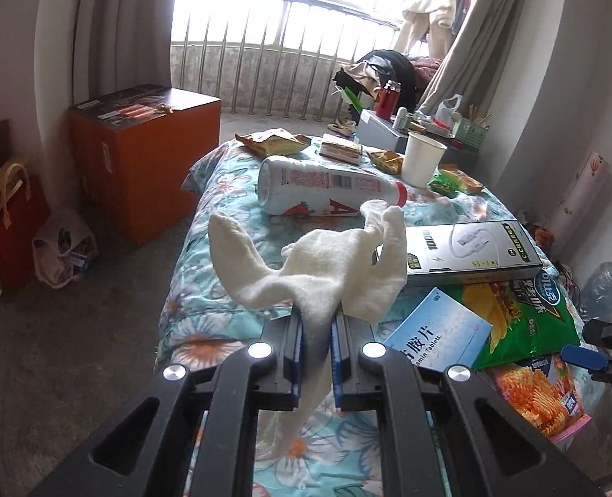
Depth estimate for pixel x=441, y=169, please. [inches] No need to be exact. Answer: Approximately 21 in.
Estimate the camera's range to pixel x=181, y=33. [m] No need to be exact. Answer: Roughly 1.47 m.
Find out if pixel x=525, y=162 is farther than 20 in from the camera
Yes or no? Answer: yes
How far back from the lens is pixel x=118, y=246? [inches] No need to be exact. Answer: It's about 32 in away.
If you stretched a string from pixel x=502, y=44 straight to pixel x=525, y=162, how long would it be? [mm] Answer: Roughly 707 mm in a straight line.
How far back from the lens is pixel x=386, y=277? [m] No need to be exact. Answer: It's roughly 0.16 m from the lens.
